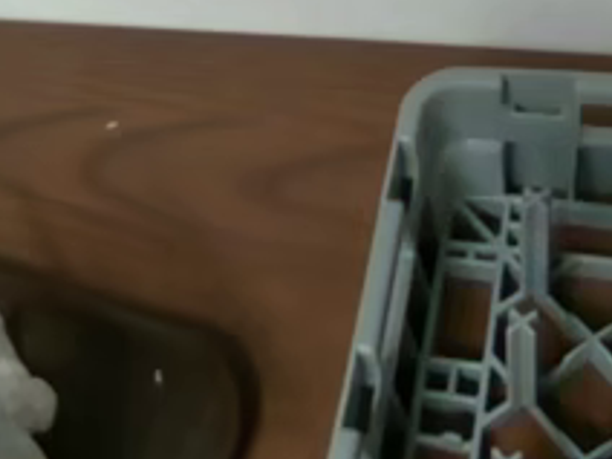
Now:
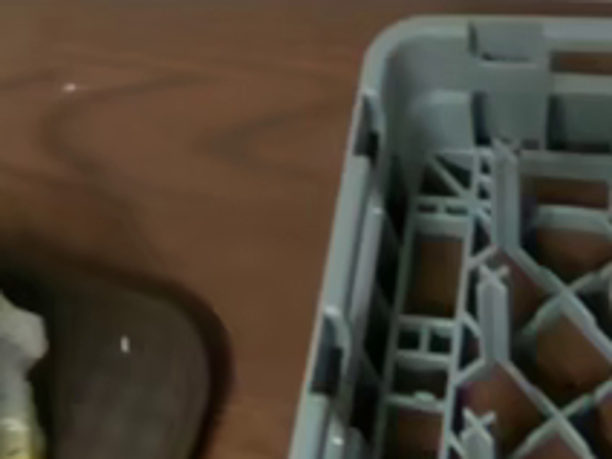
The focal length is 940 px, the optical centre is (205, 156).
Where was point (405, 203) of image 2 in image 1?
[435, 247]
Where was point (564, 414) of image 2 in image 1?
[589, 458]
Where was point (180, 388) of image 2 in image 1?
[212, 421]
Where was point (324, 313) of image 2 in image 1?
[357, 351]
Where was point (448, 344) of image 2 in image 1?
[476, 387]
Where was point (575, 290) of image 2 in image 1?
[601, 337]
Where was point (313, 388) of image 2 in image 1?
[345, 424]
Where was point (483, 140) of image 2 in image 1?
[513, 188]
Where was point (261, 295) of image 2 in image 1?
[293, 333]
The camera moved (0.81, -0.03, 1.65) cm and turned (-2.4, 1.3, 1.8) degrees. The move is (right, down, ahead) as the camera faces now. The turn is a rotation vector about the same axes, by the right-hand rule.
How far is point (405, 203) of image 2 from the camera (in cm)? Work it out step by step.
Match in image 1: (435, 247)
Lens distortion: small
Without the rotation = (435, 247) rotated by (2.4, -1.3, -1.8) degrees = (414, 200)
Disparity in x = 414 - 405 = 9 px, too small to triangulate
Estimated depth ~ 42.6 cm
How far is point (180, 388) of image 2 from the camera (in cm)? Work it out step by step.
Match in image 1: (212, 421)
Lens distortion: small
Without the rotation = (212, 421) rotated by (2.4, -1.3, -1.8) degrees = (198, 379)
Disparity in x = 198 - 180 = 18 px
Pixels from centre = 198 - 205 = -7 px
Depth = (focal length * move right - pixels from centre * move ahead) / disparity = (940 * 0.81 - (-7) * 1.65) / 18 = (761.4 - (-11.55)) / 18 = 772.95 / 18 = 42.9 cm
